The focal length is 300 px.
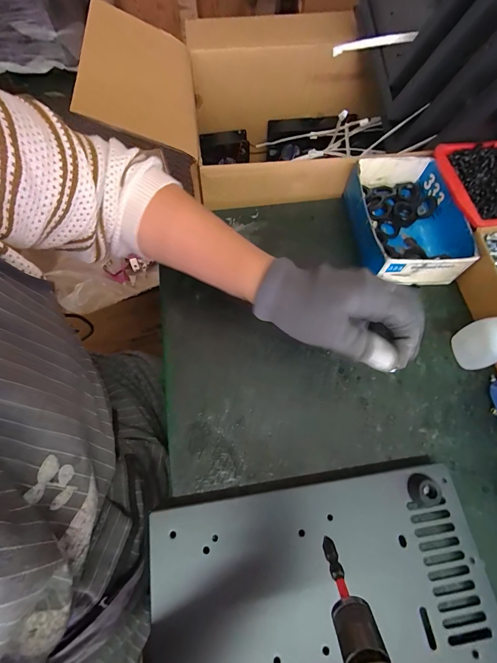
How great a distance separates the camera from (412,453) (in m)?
0.292

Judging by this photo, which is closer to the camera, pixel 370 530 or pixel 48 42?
pixel 370 530

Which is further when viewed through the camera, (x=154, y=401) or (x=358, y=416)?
(x=154, y=401)

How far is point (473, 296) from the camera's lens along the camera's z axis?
13.65 inches

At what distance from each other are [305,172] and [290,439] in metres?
0.332

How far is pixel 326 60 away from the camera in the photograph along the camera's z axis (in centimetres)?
50.8

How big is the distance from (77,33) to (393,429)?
2.084m

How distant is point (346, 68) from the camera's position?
1.671ft

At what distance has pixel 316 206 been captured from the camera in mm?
420

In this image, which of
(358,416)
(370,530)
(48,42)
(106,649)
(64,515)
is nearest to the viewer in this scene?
(64,515)

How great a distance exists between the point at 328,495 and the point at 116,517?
0.672 feet

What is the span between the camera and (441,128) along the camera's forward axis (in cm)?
40.4

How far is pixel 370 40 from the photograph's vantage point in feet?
1.414

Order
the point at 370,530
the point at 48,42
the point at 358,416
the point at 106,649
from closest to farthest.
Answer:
1. the point at 370,530
2. the point at 358,416
3. the point at 106,649
4. the point at 48,42

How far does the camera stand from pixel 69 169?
229 mm

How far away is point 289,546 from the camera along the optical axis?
0.250 meters

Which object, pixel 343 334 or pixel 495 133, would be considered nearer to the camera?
pixel 343 334

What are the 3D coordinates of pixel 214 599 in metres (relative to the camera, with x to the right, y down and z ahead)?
(-0.027, 0.210, 0.235)

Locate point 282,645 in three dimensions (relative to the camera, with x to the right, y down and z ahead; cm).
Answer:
(2.6, 23.6, 22.6)

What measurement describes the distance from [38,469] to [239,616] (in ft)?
0.613

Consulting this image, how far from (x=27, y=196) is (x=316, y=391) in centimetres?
29.4

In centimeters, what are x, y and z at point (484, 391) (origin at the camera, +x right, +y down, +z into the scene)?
(24.9, 6.4, 31.8)

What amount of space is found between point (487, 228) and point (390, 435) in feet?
0.824
